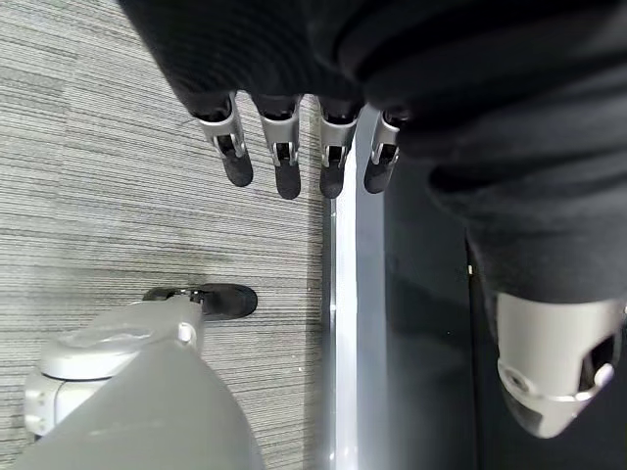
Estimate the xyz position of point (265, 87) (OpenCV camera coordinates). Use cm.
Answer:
(-1.4, -4.1, 7.6)

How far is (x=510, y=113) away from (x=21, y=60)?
699mm

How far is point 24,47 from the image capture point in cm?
46.6

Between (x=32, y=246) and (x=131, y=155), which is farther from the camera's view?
(x=131, y=155)

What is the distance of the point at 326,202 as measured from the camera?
1.904ft

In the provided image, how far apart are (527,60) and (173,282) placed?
56.4cm

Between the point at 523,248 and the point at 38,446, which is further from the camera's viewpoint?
the point at 38,446

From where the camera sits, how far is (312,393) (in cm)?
61.8

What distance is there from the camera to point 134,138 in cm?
51.8

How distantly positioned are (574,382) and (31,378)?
0.282 meters

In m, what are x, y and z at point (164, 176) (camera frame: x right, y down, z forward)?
(-0.271, -0.132, 0.532)

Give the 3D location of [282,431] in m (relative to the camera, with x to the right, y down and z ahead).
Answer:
(-0.073, 0.340, 0.586)

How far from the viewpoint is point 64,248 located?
47.0 cm

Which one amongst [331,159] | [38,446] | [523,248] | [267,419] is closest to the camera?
[523,248]

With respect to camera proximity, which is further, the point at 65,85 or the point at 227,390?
the point at 65,85

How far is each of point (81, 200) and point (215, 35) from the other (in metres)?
0.551

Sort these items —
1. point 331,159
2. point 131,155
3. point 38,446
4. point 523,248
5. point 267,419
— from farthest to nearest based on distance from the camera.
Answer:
point 267,419 > point 131,155 > point 331,159 > point 38,446 > point 523,248

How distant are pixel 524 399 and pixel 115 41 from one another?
712 mm

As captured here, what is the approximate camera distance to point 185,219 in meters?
0.541

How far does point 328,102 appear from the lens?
4.74 inches

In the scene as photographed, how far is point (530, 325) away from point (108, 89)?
659 millimetres

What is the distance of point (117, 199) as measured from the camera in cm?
50.2

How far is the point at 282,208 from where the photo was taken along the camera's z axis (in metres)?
0.618
